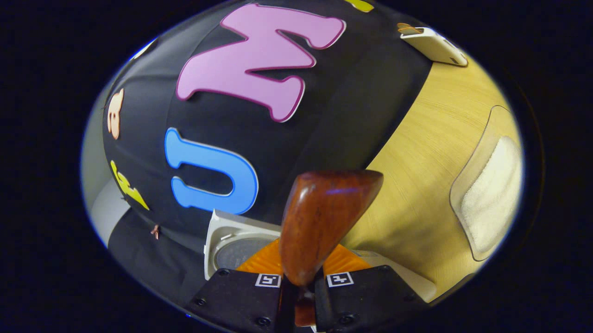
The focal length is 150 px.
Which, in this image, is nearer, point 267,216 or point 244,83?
point 244,83

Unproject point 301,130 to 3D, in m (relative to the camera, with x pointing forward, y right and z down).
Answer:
(0.335, 0.009, -0.108)

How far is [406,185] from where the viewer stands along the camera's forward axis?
32.6 centimetres

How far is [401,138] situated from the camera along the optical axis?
1.267 ft

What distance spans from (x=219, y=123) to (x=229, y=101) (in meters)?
0.06

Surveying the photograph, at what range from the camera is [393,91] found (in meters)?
0.29

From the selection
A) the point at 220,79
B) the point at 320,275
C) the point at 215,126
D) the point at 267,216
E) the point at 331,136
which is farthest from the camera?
the point at 267,216

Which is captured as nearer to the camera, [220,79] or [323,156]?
[220,79]

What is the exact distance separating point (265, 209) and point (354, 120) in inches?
16.31

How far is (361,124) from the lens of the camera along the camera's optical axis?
1.164 ft

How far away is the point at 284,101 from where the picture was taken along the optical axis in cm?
28.2

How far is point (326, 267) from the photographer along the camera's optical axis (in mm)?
79

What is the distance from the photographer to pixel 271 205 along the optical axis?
18.72 inches

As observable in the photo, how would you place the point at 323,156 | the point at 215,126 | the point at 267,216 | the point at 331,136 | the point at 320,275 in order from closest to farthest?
1. the point at 320,275
2. the point at 215,126
3. the point at 331,136
4. the point at 323,156
5. the point at 267,216

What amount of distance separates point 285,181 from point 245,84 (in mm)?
305

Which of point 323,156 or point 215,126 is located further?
point 323,156

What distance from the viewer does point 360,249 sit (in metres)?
0.39

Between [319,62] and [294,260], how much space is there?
36.3 cm

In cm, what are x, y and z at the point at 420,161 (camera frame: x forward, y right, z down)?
(29.3, 32.7, -2.9)

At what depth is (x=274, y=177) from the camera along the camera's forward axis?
40.5cm

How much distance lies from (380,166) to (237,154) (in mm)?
455

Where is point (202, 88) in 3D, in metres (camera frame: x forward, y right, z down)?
(0.222, -0.207, -0.205)
